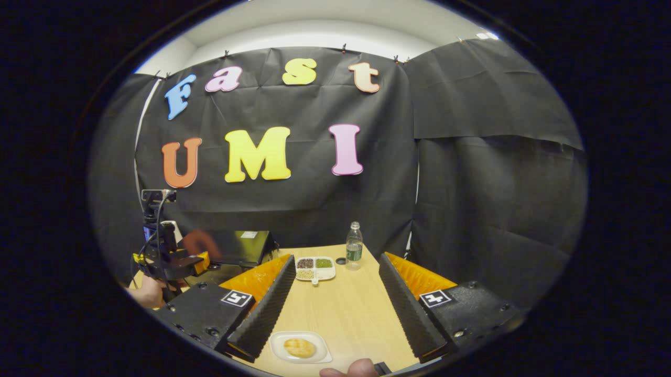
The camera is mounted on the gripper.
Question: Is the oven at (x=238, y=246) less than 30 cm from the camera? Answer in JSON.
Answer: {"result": false}

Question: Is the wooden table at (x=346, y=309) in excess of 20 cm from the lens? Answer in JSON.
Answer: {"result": true}

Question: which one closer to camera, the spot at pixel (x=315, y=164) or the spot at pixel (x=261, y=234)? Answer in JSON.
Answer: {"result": "spot at pixel (x=261, y=234)"}

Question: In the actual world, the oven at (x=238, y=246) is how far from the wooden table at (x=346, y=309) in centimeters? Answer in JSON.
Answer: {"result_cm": 39.0}

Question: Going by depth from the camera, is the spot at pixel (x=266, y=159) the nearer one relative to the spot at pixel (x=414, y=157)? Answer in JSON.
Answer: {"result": true}

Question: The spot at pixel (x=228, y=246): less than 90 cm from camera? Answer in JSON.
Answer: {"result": true}

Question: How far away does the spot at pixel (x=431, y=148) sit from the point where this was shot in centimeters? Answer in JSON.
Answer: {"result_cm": 80.6}

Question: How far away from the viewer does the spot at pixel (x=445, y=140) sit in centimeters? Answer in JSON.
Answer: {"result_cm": 71.0}

